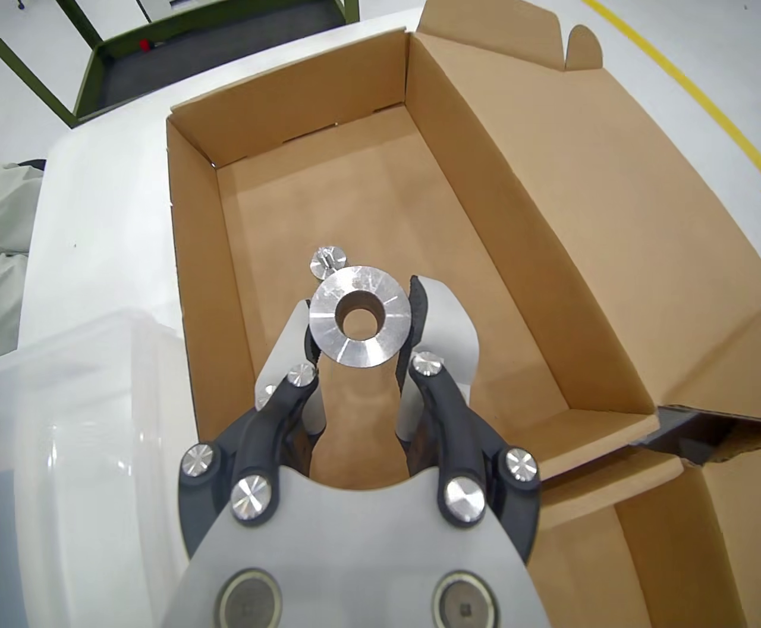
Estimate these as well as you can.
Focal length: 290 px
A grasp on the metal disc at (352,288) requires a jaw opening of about 4 cm.
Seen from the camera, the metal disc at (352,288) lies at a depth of 11 cm.
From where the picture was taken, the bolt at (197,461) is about 7 cm away.
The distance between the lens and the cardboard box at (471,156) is 20 cm.
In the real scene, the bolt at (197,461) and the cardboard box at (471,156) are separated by 23 cm, point to point.
